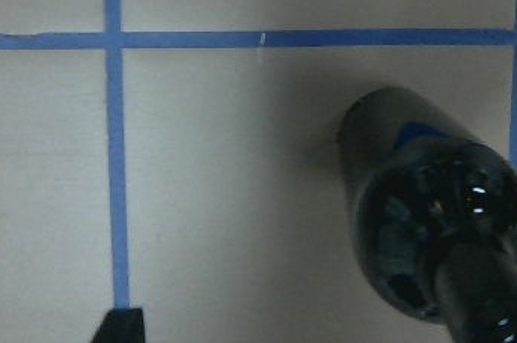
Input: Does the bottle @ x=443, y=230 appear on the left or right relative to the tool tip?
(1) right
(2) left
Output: 1
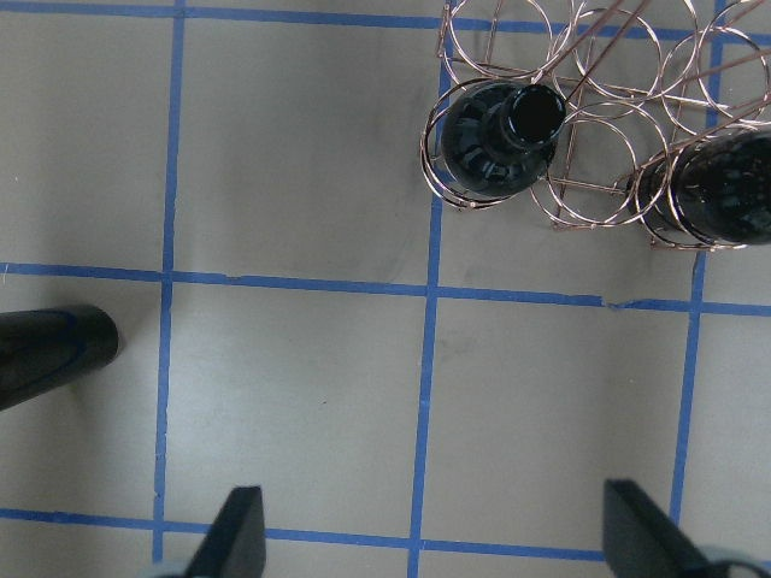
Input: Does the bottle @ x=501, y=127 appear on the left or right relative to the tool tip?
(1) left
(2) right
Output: 2
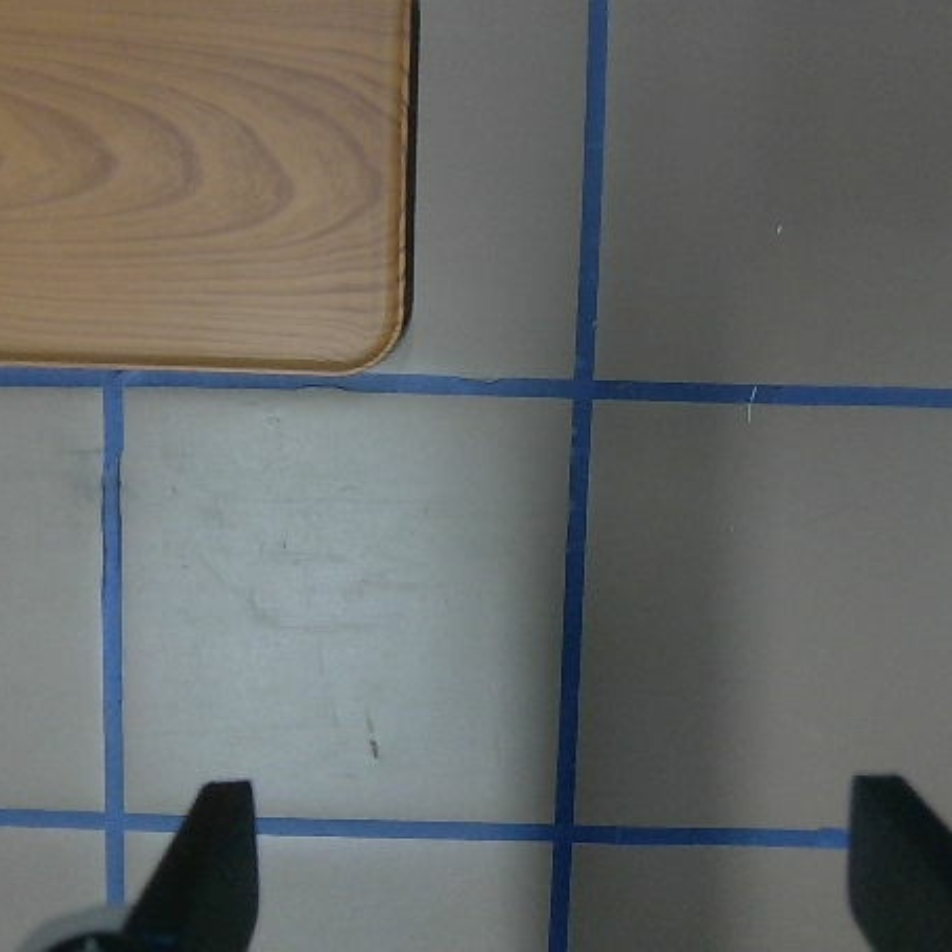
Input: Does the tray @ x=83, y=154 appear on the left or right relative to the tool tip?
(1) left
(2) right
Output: 1
